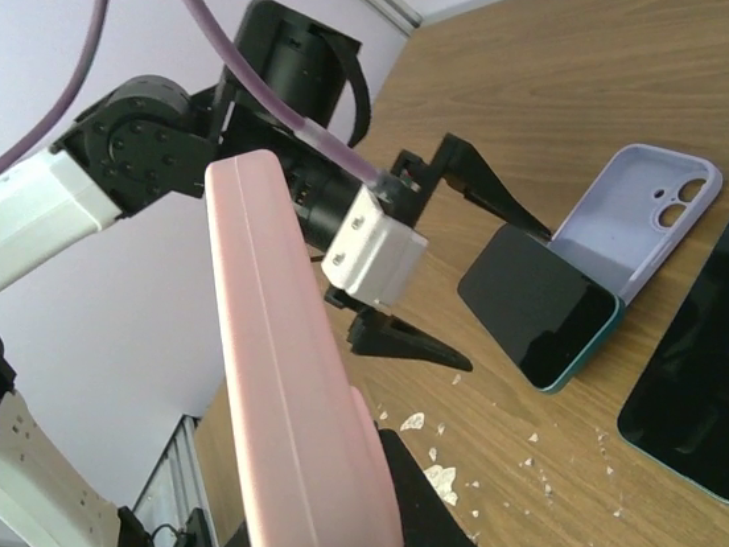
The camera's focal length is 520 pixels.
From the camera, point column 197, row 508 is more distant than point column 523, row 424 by 0.31 metres.
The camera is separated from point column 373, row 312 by 0.31 metres.
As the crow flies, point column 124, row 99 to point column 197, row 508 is 0.55 metres.
